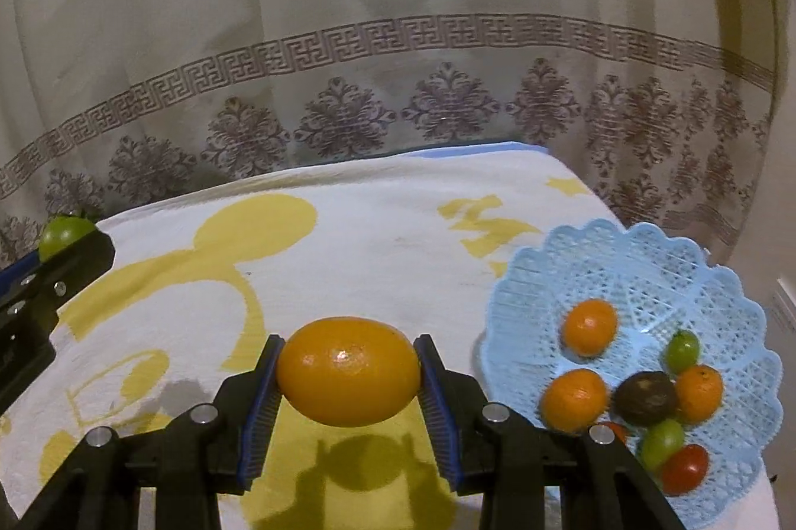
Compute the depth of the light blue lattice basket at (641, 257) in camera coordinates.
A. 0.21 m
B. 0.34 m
A.

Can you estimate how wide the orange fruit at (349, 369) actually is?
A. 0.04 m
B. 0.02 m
A.

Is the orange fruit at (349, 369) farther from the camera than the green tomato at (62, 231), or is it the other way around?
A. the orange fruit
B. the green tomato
B.

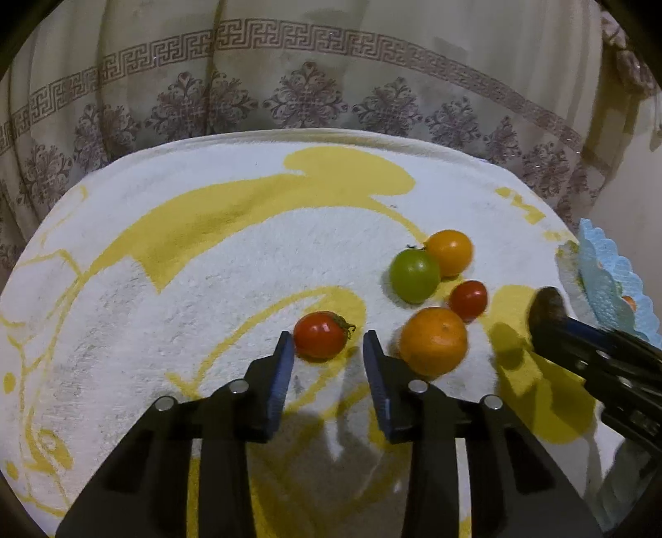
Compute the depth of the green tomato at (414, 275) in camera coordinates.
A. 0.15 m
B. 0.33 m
A.

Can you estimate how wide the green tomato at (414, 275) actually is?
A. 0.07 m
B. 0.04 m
B.

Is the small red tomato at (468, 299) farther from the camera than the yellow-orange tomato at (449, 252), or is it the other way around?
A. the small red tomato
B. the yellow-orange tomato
B.

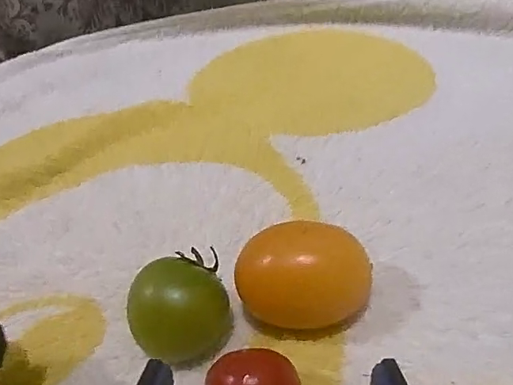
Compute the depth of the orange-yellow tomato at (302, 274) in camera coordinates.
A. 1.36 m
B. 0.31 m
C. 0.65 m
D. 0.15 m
D.

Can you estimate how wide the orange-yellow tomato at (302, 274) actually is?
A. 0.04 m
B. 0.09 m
A.

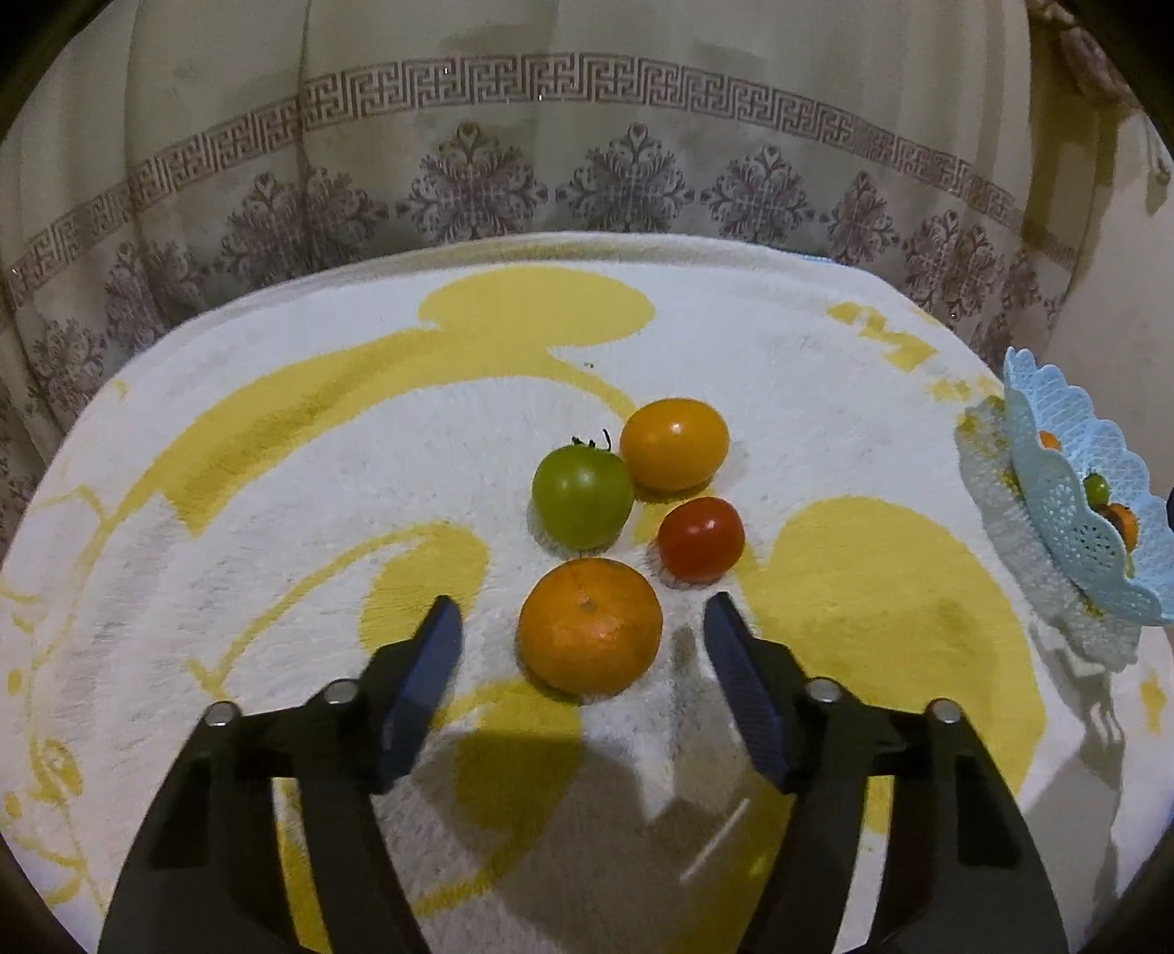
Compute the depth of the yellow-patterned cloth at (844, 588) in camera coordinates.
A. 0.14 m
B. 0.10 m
A.

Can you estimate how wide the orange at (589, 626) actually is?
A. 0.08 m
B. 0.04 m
B.

